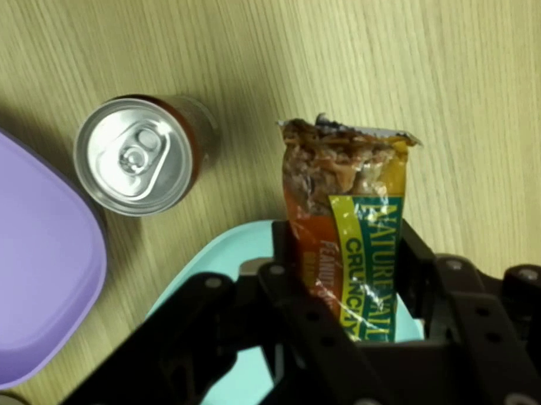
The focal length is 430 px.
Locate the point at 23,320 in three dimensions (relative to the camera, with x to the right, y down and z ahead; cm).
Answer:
(-19.0, 9.1, 32.6)

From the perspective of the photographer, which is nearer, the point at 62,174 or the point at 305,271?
the point at 305,271

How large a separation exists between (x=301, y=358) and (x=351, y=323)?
2.86 inches

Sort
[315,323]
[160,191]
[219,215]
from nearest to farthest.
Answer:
[315,323]
[160,191]
[219,215]

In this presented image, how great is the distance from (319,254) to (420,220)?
0.606ft

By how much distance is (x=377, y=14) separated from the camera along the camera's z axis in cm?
27.6

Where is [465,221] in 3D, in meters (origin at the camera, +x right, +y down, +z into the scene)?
(0.139, 0.014, 0.309)

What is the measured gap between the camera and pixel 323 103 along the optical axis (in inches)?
11.39

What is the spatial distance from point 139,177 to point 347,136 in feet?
0.336

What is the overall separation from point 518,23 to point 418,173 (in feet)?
0.368

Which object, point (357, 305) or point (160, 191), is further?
point (160, 191)

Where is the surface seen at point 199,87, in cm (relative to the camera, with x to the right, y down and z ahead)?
(-4.7, -7.7, 28.7)

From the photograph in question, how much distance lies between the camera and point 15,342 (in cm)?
33.1

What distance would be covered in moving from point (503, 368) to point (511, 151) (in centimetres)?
25.9

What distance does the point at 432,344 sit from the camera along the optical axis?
95mm

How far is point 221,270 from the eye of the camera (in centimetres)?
31.5

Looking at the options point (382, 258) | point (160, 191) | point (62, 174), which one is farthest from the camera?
point (62, 174)

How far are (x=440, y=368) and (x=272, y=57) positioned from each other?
23.6 centimetres

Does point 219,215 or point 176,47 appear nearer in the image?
point 176,47

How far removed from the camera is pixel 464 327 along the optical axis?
0.090 meters

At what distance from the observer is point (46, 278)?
317 mm

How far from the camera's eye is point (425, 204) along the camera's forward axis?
306 mm

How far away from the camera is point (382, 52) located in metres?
0.281
